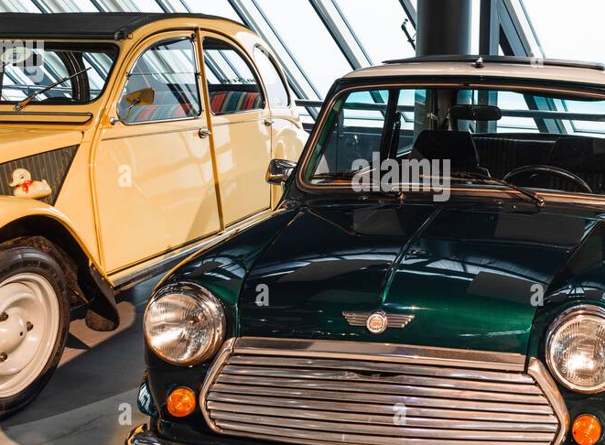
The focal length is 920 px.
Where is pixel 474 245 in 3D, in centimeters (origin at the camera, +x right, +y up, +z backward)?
(57, -8, -297)

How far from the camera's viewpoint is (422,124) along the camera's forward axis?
4.60 m

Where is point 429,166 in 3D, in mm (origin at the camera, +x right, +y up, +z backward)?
(519, 230, -3703)

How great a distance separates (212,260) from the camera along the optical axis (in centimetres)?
305

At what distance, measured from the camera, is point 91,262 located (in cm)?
456

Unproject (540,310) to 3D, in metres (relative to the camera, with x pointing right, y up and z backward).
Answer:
(0.67, -0.25, -2.53)

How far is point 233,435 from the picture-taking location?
276 cm

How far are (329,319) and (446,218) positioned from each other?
823mm

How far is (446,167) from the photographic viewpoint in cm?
368

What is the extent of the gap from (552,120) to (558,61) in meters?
4.78

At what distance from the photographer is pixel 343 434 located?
8.57 feet

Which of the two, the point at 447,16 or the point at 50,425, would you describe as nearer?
the point at 50,425

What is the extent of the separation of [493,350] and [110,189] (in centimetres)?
274

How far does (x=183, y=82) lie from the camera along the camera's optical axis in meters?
5.56

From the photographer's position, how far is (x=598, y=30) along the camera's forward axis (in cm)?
1120

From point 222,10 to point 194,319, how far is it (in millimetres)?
12746

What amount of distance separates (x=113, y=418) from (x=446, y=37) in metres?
5.71

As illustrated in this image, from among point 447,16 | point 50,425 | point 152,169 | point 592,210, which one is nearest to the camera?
point 592,210

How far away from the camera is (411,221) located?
328 cm

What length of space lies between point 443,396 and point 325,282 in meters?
0.51

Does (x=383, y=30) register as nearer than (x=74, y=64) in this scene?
No

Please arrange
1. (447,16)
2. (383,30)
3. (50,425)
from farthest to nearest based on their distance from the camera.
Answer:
(383,30) > (447,16) > (50,425)

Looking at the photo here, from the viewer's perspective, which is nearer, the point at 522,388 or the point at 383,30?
the point at 522,388
